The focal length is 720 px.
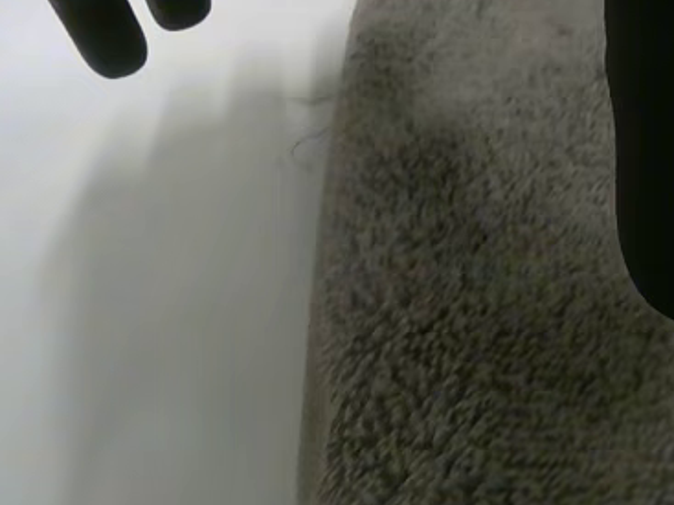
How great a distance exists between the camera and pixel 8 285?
0.705 ft

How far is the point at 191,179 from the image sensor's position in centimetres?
22.7

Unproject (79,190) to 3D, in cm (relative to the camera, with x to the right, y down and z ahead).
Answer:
(-8.2, -2.0, 23.3)

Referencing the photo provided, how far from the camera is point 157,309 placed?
7.93 inches

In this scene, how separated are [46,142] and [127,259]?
67mm

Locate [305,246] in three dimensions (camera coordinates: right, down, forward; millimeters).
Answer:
(-9, -2, 206)

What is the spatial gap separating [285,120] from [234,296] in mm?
67

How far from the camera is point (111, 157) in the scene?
0.240 m

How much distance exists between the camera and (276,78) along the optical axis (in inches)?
9.83

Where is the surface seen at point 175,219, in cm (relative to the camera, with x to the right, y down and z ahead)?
(-4.8, -1.0, 21.9)

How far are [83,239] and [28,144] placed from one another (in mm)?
54

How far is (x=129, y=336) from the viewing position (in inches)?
7.79

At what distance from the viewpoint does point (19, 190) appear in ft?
0.780

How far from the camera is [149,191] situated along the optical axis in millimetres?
227

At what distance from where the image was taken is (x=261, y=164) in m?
0.226
